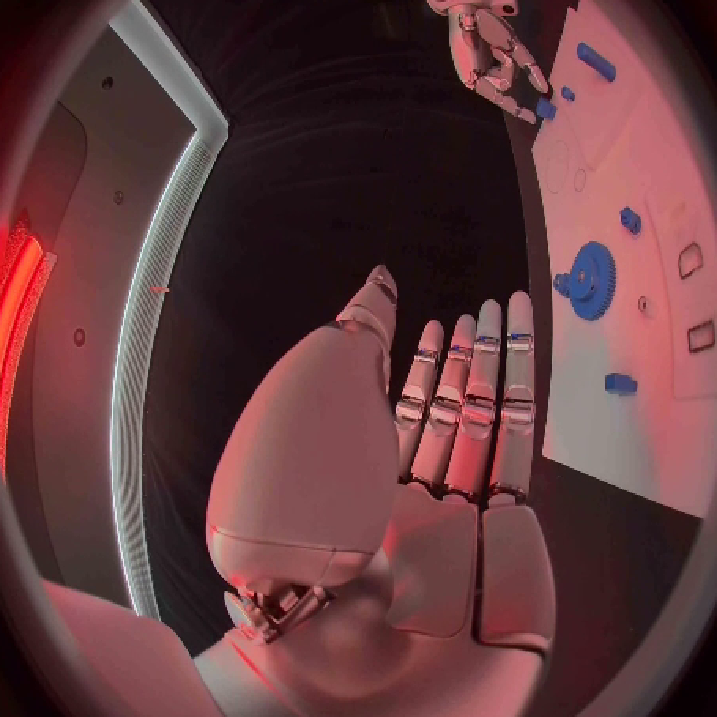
**Is pixel (x=446, y=224) or pixel (x=188, y=229) the nearer one?
[a] pixel (x=188, y=229) [b] pixel (x=446, y=224)**
[b] pixel (x=446, y=224)

**the depth at pixel (x=322, y=131)?
[a] 14 inches [b] 34 inches [c] 22 inches [d] 53 inches**
[b] 34 inches

**Looking at this photo, is pixel (x=170, y=363) farther from the camera than pixel (x=385, y=218)?
[a] No [b] Yes**
[b] Yes

